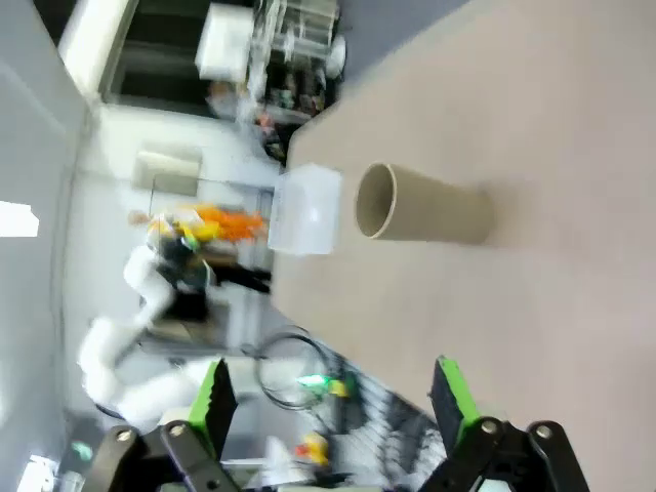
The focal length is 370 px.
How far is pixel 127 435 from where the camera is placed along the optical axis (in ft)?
0.287

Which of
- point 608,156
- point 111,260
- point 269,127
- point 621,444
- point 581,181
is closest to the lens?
point 621,444

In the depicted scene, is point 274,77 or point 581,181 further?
point 274,77

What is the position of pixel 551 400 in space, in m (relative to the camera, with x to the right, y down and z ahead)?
(0.236, 0.151, 0.324)

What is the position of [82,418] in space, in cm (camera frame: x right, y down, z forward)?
(-304.2, 198.8, 357.8)

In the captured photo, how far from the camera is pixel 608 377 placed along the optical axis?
0.270 m

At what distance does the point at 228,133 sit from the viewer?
3.968 metres

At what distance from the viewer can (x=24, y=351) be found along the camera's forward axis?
8.247ft

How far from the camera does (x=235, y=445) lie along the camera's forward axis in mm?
4139

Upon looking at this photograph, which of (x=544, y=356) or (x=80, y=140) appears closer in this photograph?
(x=544, y=356)

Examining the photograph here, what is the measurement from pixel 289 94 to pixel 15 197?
244.9cm

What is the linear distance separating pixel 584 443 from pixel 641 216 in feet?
0.741

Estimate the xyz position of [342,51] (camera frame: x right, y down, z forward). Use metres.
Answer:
(0.117, -1.726, 2.796)

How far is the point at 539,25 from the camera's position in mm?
352

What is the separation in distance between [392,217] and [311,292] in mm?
592

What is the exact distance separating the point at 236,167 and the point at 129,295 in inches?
74.33

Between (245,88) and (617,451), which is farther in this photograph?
(245,88)

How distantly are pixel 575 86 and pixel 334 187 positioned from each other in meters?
0.586

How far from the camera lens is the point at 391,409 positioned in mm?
774

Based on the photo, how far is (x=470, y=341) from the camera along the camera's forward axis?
44.7 centimetres

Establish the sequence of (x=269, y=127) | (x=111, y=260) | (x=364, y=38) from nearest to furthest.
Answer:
(x=364, y=38) < (x=269, y=127) < (x=111, y=260)

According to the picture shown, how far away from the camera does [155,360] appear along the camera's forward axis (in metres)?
3.678

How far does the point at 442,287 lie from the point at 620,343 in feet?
0.893
